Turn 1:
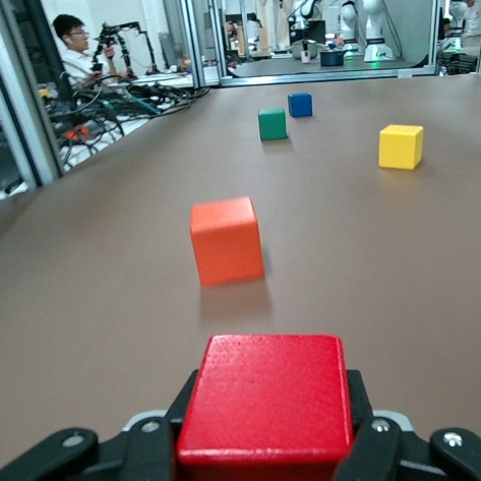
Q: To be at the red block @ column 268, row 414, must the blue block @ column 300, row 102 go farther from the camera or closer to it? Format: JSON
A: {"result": "closer"}
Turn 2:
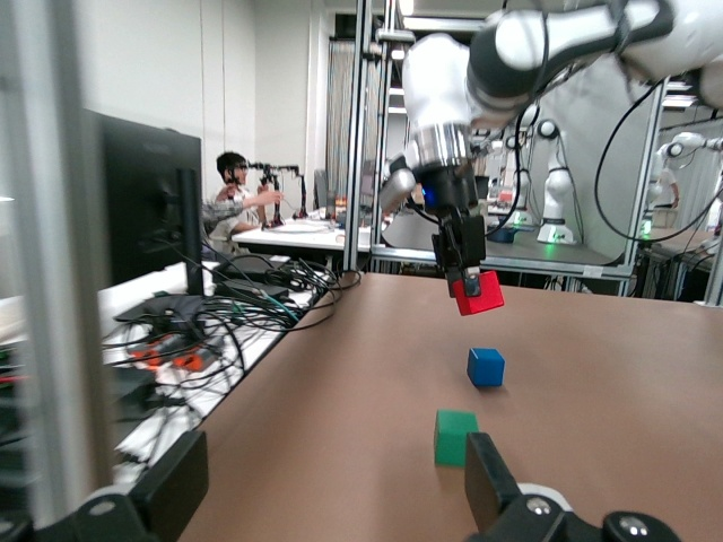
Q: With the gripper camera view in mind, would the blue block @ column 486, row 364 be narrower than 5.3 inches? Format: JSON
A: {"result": true}
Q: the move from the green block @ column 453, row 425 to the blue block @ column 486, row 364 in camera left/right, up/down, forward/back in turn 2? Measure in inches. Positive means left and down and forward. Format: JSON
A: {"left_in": -4, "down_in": -1, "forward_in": 8}
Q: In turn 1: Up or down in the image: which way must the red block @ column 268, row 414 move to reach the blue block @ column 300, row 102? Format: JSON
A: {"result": "up"}
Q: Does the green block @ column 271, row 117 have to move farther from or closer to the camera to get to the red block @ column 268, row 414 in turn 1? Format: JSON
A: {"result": "closer"}
